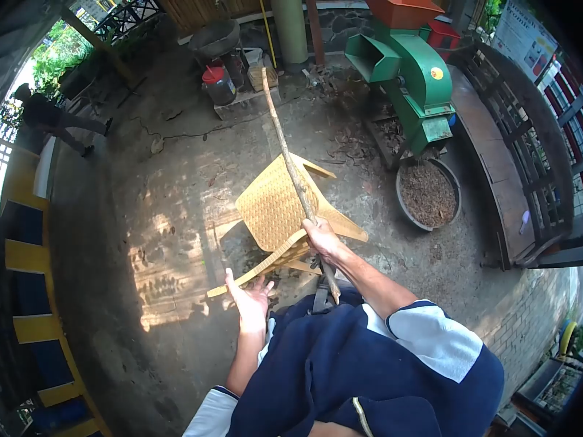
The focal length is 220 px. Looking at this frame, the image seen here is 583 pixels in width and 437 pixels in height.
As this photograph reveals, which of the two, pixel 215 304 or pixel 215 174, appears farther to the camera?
pixel 215 174

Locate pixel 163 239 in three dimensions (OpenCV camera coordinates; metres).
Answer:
(-1.095, 0.174, 1.691)

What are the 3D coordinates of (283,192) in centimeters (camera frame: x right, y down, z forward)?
(-3.3, -11.3, 95.6)

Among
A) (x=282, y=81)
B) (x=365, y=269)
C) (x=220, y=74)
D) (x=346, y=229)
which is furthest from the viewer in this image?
(x=282, y=81)

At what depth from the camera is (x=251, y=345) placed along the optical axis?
1.450 feet

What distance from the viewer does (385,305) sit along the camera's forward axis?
41.8 cm

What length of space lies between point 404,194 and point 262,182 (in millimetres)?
961

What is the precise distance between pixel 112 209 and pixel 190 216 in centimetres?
110.7

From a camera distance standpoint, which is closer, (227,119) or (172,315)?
(172,315)

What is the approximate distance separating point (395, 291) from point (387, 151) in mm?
1515

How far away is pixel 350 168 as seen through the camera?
5.410 ft

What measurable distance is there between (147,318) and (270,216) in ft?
5.43

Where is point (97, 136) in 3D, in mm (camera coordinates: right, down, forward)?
(-2632, -1175, 2047)

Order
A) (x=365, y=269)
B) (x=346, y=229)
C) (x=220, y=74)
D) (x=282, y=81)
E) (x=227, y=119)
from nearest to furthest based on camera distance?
(x=365, y=269) < (x=346, y=229) < (x=220, y=74) < (x=227, y=119) < (x=282, y=81)

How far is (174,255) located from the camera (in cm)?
164.1

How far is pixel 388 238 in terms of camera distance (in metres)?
1.52

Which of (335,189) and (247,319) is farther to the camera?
(335,189)

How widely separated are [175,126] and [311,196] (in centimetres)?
187.5

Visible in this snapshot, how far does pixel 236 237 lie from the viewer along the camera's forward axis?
1611 mm

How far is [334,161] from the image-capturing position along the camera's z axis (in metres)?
1.67

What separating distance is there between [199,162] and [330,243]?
1715 millimetres

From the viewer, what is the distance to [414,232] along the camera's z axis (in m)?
1.49

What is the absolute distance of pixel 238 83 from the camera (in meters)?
1.72
